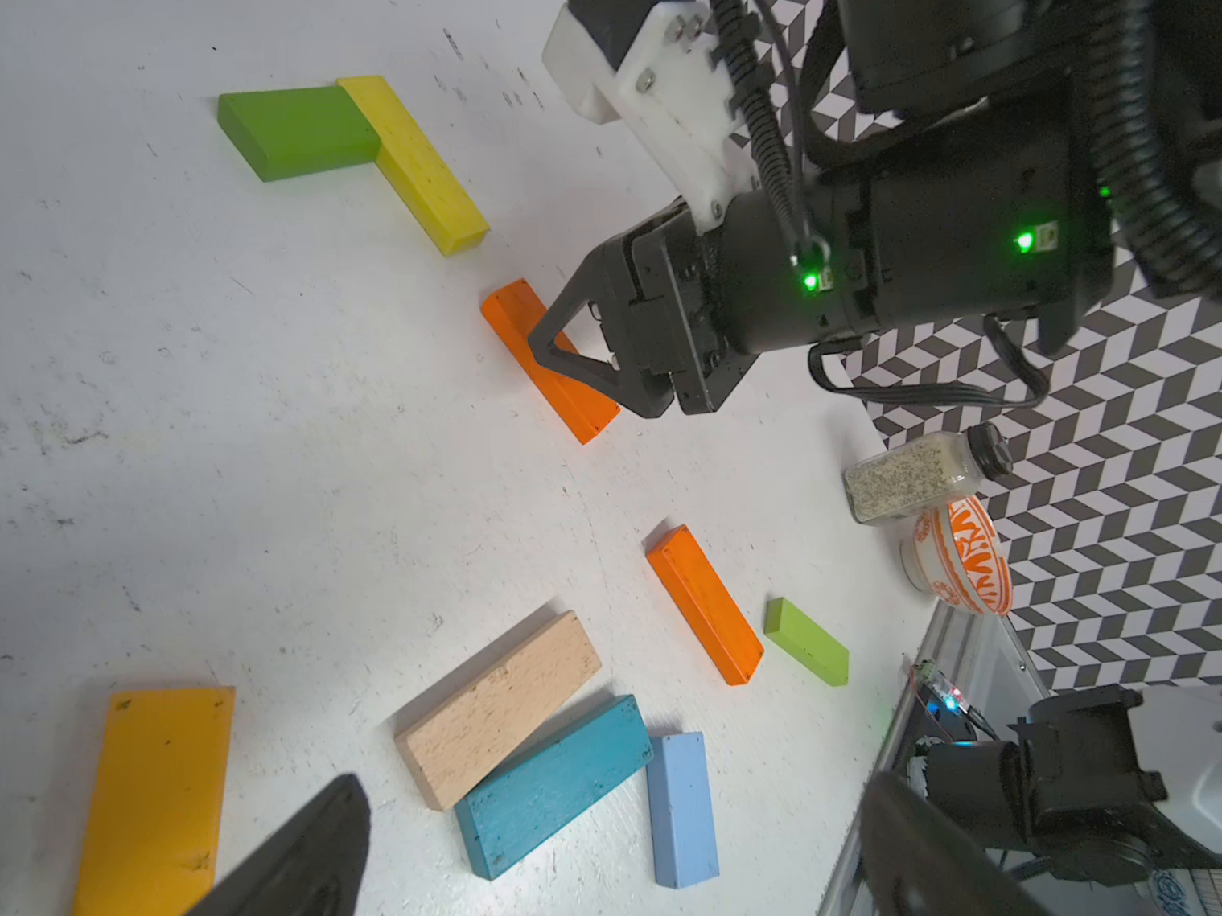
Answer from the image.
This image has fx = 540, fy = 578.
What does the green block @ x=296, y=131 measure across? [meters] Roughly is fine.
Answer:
0.04
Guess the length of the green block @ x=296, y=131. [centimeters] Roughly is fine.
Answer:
6
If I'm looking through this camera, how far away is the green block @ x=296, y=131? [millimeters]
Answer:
242
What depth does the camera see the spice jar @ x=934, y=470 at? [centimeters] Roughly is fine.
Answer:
42
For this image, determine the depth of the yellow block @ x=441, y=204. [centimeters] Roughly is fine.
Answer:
28
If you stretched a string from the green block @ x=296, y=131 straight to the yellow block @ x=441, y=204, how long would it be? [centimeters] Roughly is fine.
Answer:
7
